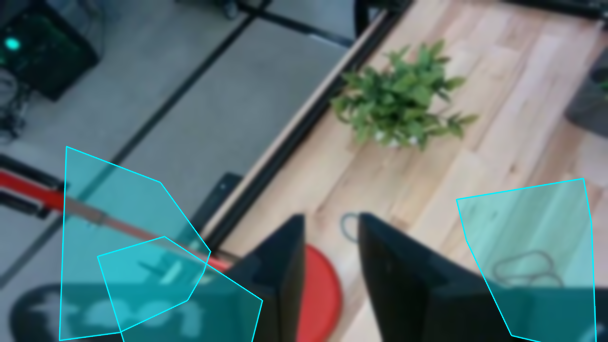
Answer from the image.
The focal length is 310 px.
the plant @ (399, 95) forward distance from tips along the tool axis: 30.3 centimeters
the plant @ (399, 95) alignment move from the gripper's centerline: 10.7 centimeters right / 1.6 centimeters up
